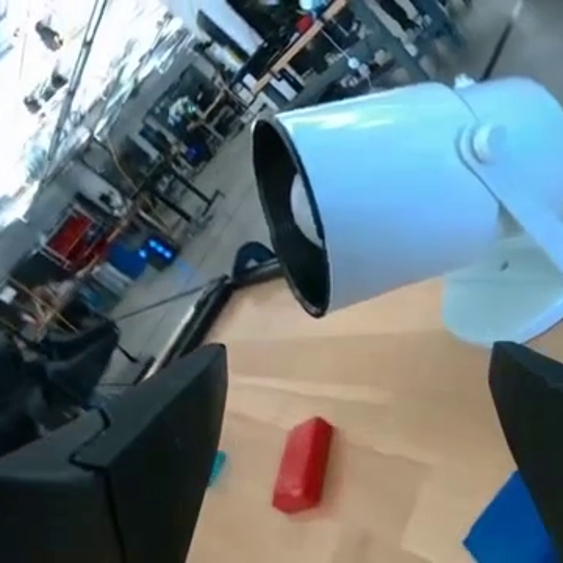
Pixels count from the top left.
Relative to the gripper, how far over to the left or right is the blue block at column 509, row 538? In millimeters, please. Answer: right by 70 mm
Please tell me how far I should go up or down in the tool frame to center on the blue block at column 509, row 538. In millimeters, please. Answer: down by 122 mm
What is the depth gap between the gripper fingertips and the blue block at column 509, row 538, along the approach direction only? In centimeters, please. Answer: 6.5 cm
